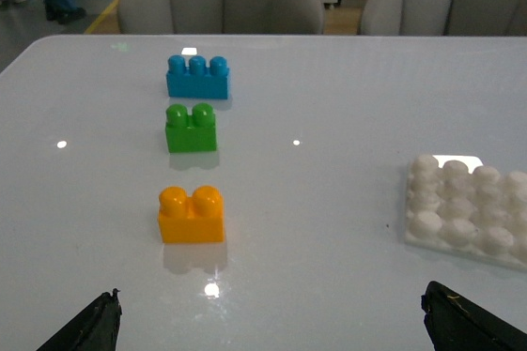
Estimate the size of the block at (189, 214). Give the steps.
Physical span ≈ 6.2 cm
Opposite edges: (158, 215), (222, 213)
Span in the image = sqrt((222 - 158)^2 + (215 - 213)^2) = 64 px
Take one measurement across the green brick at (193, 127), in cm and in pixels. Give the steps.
Physical span ≈ 6.2 cm
Opposite edges: (165, 129), (215, 127)
Span in the image = sqrt((215 - 165)^2 + (129 - 127)^2) = 50 px
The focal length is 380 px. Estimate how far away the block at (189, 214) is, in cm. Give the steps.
Distance = focal length * physical span / span in the image = 380 * 6.2 / 64 = 36.8 cm
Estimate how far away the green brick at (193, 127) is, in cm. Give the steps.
Distance = focal length * physical span / span in the image = 380 * 6.2 / 50 = 47.1 cm
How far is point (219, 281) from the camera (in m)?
0.358
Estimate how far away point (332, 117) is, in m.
0.552
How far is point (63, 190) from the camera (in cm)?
45.7
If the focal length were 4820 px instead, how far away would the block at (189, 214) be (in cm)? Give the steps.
Distance = focal length * physical span / span in the image = 4820 * 6.2 / 64 = 466.9 cm
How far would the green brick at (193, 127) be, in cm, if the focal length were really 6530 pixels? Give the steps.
Distance = focal length * physical span / span in the image = 6530 * 6.2 / 50 = 809.7 cm
